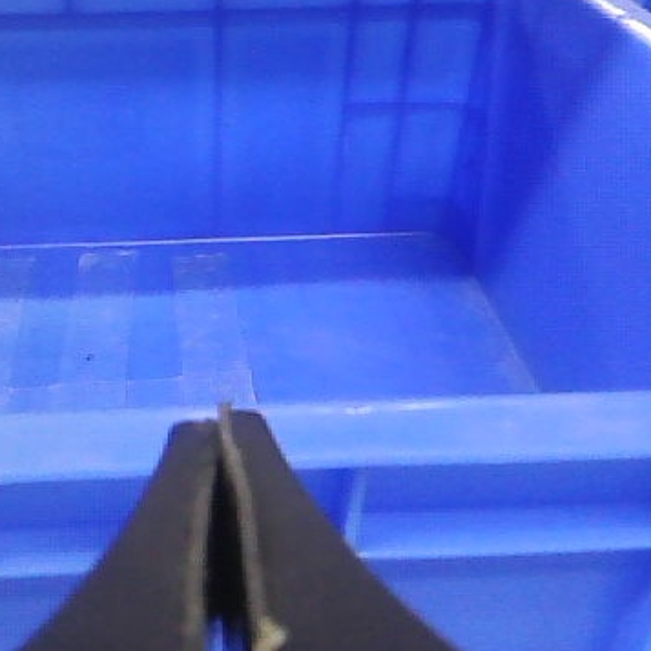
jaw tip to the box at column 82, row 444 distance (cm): 3.6
